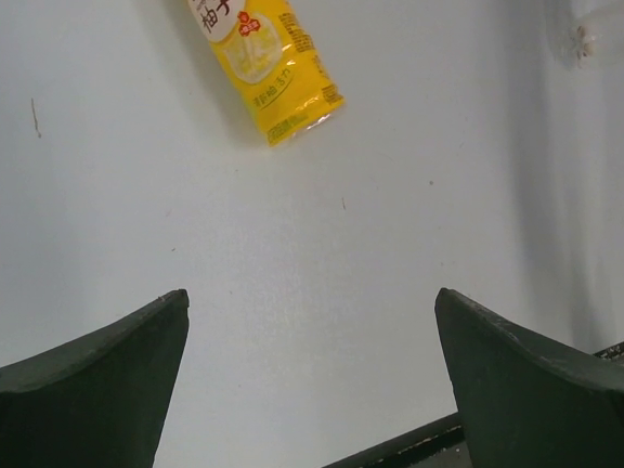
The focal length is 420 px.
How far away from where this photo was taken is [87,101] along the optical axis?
0.967 feet

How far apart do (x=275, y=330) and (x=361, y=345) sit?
89 mm

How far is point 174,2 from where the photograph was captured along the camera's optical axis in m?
0.32

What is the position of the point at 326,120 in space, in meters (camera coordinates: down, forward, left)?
(-0.099, 0.375, -0.013)

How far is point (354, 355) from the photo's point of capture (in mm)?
392

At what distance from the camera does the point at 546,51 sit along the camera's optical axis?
502mm

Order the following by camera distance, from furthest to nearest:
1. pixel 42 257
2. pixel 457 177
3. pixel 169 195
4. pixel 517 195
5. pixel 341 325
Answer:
1. pixel 517 195
2. pixel 457 177
3. pixel 341 325
4. pixel 169 195
5. pixel 42 257

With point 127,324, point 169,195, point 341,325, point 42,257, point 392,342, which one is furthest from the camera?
point 392,342

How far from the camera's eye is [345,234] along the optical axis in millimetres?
385

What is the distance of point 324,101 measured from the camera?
0.970ft

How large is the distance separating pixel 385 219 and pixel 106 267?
0.24 metres

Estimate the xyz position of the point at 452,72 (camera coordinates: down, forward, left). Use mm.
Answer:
(-167, 438, -145)

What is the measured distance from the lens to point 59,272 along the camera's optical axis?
0.29 metres

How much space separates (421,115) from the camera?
42.1 centimetres

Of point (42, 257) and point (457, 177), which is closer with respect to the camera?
point (42, 257)

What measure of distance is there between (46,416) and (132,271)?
0.25 meters

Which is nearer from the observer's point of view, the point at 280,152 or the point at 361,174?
the point at 280,152

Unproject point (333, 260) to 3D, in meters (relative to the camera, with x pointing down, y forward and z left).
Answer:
(0.024, 0.380, -0.019)

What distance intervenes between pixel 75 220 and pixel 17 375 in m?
0.24

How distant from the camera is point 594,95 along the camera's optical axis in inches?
21.40

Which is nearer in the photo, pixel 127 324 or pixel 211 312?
pixel 127 324

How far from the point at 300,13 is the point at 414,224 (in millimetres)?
218

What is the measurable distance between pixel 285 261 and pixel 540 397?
0.950 ft
